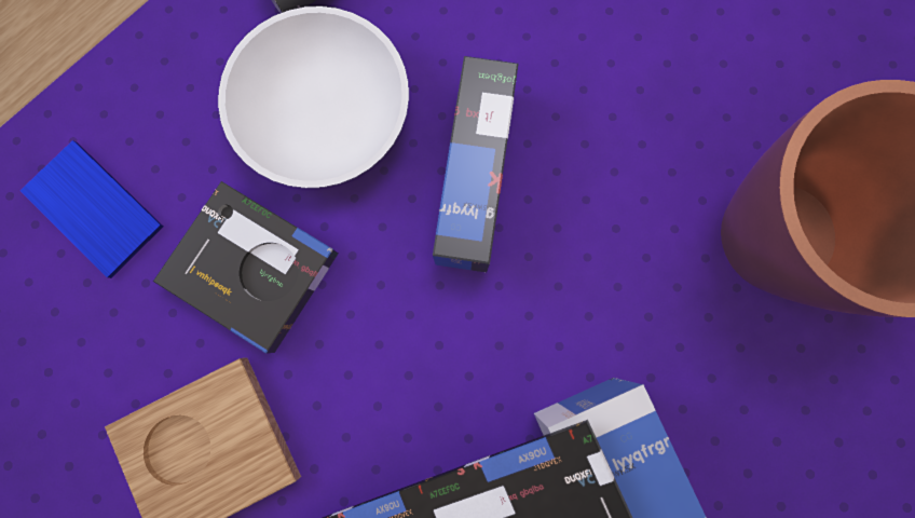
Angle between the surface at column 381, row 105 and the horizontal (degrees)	36
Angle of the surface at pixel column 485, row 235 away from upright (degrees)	90
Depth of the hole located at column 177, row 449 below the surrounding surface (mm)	4
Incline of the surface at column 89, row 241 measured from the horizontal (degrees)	0
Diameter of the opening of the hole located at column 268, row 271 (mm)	27
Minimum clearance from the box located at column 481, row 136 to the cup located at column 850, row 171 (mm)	97
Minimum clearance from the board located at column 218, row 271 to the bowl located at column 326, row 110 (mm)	14
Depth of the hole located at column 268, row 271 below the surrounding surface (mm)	3
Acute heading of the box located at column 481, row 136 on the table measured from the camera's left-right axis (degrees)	81
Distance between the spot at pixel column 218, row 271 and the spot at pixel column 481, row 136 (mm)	132
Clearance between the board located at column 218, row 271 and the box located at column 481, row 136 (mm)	46
